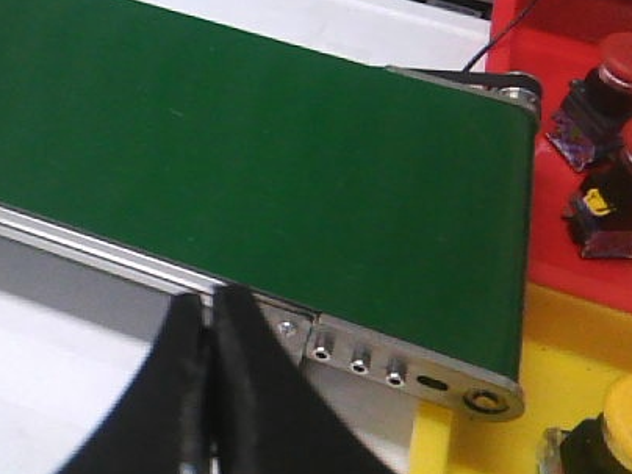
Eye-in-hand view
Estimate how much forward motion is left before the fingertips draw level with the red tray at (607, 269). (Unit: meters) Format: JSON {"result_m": 0.257}
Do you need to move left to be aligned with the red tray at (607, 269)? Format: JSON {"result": false}
